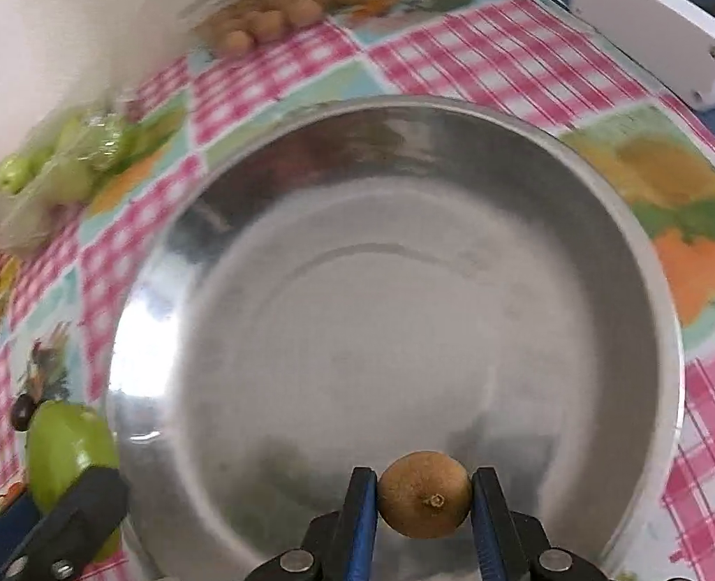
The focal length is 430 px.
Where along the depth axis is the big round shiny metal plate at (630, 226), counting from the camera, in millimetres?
About 118 millimetres.

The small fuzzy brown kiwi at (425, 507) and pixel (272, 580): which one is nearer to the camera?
The nearer one is pixel (272, 580).

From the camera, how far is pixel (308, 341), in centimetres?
About 17.9 centimetres from the camera.

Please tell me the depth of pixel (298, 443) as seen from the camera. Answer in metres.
Roughly 0.163 metres.

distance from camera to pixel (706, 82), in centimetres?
Close to 14.5 centimetres.

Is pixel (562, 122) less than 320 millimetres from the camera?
yes

